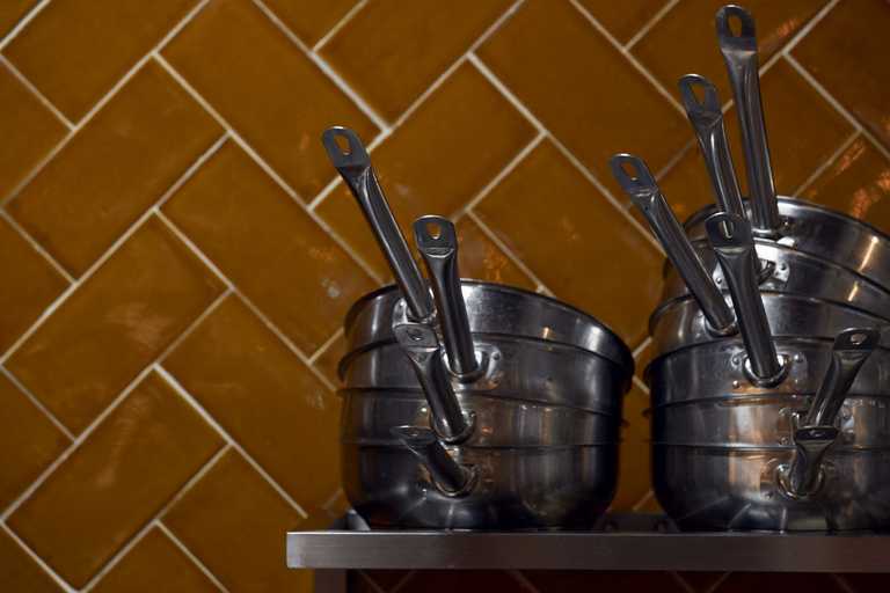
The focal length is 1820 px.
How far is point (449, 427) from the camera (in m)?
1.38
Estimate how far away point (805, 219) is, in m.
1.44
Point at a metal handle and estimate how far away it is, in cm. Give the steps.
Location: (749, 114)
Endpoints: (732, 5), (770, 234)
Size in the image = √((770 - 732)² + (234 - 5)²) = 232 px
Physical size ≈ 18.0 cm
Distance from the camera = focal length × physical size / size in the image = 1820 × 18.0 / 232 = 141.2 cm
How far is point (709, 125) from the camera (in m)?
1.40
